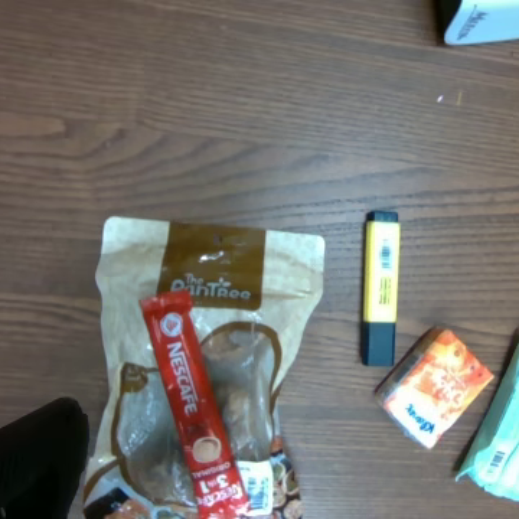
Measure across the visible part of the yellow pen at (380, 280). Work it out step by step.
Physical span ~ 11.5 cm
Edge pixels: (378, 365), (383, 211)
Span in pixels = sqrt((383 - 378)**2 + (365 - 211)**2) = 154 px
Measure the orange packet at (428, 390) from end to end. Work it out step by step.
Physical span ~ 7.5 cm
Edge pixels: (399, 423), (467, 348)
Span in pixels = sqrt((467 - 399)**2 + (423 - 348)**2) = 101 px
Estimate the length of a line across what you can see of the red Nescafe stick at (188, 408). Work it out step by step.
Physical span ~ 2.8 cm
Edge pixels: (174, 413), (215, 401)
Span in pixels = sqrt((215 - 174)**2 + (413 - 401)**2) = 43 px
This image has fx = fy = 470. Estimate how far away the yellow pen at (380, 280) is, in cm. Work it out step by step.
Depth = focal length * physical span / span in pixels = 470 * 11.5 / 154 = 35.1 cm
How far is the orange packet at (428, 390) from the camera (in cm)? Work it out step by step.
Depth = focal length * physical span / span in pixels = 470 * 7.5 / 101 = 34.9 cm
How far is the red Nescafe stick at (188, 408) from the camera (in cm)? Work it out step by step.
Depth = focal length * physical span / span in pixels = 470 * 2.8 / 43 = 30.6 cm
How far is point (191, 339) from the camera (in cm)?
30.7
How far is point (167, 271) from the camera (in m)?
0.321
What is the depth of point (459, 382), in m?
0.347
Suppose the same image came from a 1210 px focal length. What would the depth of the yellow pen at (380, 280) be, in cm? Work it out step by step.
Depth = focal length * physical span / span in pixels = 1210 * 11.5 / 154 = 90.4 cm
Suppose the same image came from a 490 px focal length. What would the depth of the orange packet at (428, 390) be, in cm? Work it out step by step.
Depth = focal length * physical span / span in pixels = 490 * 7.5 / 101 = 36.4 cm
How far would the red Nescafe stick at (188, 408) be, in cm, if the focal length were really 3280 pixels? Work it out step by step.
Depth = focal length * physical span / span in pixels = 3280 * 2.8 / 43 = 213.6 cm
